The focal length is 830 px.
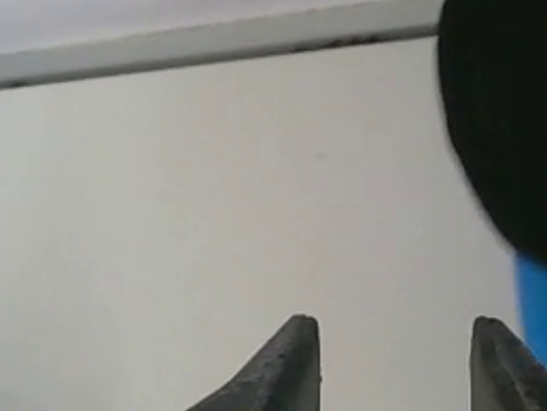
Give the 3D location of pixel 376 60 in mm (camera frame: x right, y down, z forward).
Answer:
(64, -89, 507)

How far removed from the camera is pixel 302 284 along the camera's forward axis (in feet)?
1.603

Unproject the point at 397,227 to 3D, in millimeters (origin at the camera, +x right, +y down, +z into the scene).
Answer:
(72, 13, 471)

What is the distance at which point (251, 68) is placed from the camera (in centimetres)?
54.8

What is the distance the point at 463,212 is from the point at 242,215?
0.140 meters

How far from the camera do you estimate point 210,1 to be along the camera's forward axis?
0.552m

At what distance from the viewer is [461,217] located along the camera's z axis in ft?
1.493

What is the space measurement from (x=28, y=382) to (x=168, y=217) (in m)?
0.141

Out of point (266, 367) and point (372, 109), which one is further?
point (372, 109)

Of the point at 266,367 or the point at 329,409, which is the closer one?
the point at 266,367

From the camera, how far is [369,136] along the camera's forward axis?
495 mm

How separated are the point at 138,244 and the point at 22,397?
0.408ft

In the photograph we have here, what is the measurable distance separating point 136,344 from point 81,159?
13.9 centimetres

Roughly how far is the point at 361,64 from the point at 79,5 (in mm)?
198

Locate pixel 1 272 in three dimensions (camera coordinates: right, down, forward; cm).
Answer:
(-18.2, 4.6, 59.5)

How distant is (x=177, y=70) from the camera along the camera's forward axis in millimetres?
575

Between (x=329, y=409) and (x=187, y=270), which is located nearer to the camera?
(x=329, y=409)

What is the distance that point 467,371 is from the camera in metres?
0.430

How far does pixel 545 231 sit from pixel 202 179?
296 mm

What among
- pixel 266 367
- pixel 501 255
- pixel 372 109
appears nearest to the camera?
pixel 266 367

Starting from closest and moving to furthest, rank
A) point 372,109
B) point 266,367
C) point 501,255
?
point 266,367
point 501,255
point 372,109

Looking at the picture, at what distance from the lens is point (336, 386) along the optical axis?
462 mm

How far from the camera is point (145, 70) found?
0.590 meters
